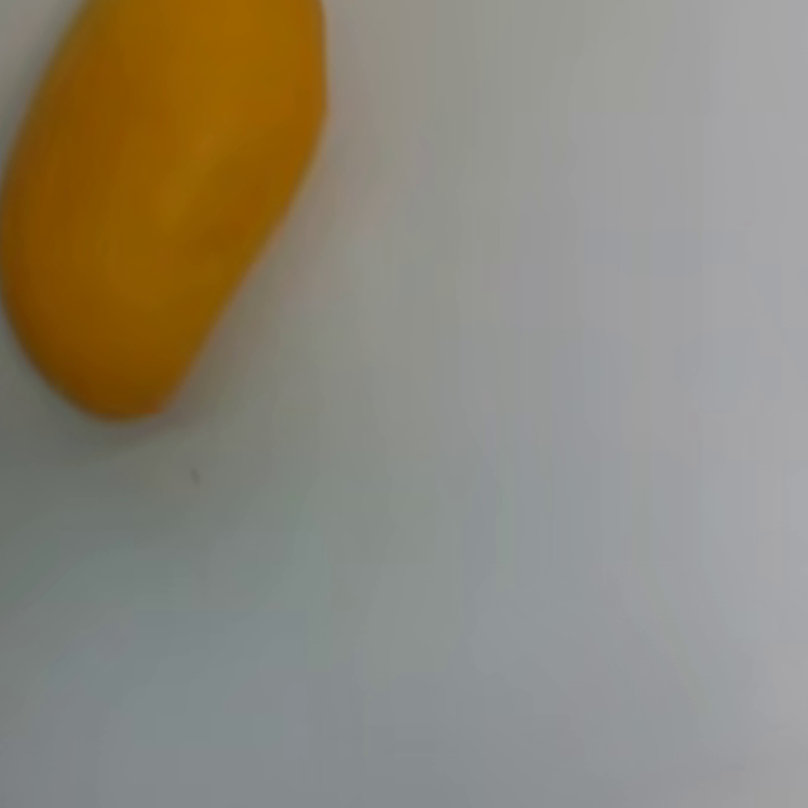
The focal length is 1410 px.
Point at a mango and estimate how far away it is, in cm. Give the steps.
Location: (163, 160)
Endpoints: (31, 103), (277, 226)
Span in pixels = √((277 - 31)² + (226 - 103)²) = 275 px
True span ≈ 6.7 cm
Distance from the camera = focal length × true span / span in pixels = 1410 × 6.7 / 275 = 34.4 cm
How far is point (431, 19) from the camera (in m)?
0.368
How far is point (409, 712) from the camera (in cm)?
37.8
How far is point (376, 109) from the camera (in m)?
0.371
